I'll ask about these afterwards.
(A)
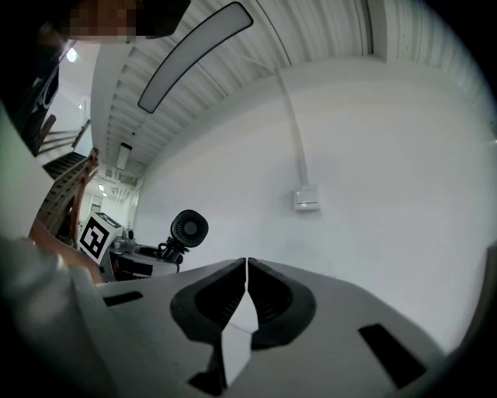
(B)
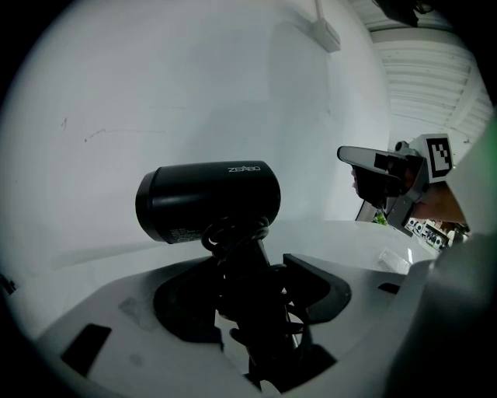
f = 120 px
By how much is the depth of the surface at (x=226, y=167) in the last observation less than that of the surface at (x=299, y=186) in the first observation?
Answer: 355 millimetres
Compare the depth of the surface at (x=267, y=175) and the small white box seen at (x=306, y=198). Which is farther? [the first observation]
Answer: the surface at (x=267, y=175)
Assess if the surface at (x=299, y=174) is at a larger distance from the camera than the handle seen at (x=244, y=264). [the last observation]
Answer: yep
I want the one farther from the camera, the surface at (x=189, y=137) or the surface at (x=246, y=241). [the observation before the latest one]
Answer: the surface at (x=189, y=137)
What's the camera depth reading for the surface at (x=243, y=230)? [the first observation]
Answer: 542 millimetres
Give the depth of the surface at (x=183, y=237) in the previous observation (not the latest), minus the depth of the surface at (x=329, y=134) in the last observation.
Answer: -89 millimetres
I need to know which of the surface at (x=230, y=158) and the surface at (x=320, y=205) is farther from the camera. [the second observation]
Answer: the surface at (x=320, y=205)
